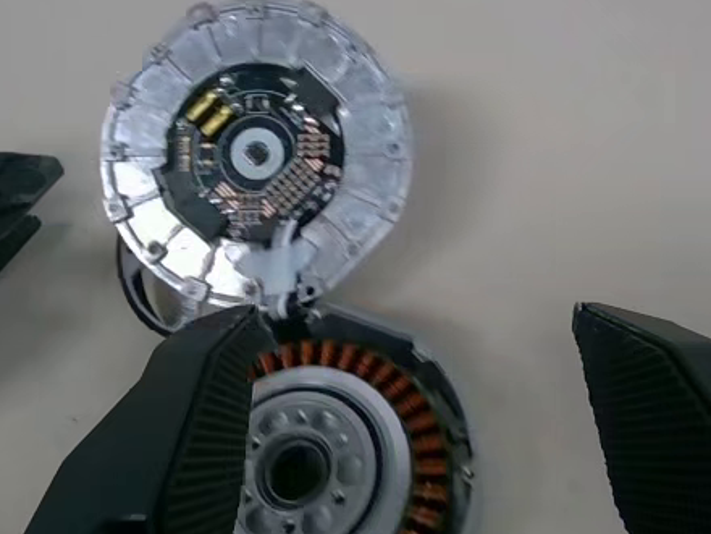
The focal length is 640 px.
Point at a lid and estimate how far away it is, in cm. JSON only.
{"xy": [257, 143], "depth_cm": 18.3}
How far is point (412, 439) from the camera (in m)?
0.157
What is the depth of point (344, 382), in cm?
16.8
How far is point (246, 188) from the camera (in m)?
0.183
